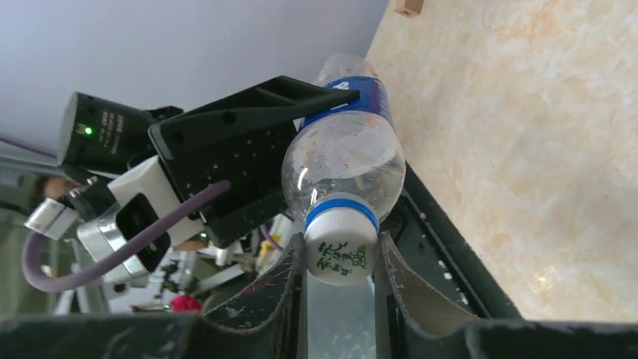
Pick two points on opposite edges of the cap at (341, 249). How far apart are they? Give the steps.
True span ~ 3.5 cm
Edge pixels: (341, 198), (341, 285)
Span in the image = 285 - 198 = 87 px
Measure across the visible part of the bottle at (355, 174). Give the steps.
True span ~ 6.4 cm
Edge pixels: (287, 150), (400, 190)
Span in the image = sqrt((400 - 287)**2 + (190 - 150)**2) = 120 px
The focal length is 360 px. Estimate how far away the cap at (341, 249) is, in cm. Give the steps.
Distance = focal length * true span / span in the image = 360 * 3.5 / 87 = 14.5 cm
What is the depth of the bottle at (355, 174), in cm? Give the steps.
Distance = focal length * true span / span in the image = 360 * 6.4 / 120 = 19.2 cm
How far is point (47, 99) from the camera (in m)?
0.624
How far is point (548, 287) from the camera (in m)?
0.293
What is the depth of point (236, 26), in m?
0.647
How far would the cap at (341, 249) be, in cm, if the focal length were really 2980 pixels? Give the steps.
Distance = focal length * true span / span in the image = 2980 * 3.5 / 87 = 119.9 cm
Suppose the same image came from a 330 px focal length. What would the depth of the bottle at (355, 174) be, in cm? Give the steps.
Distance = focal length * true span / span in the image = 330 * 6.4 / 120 = 17.6 cm
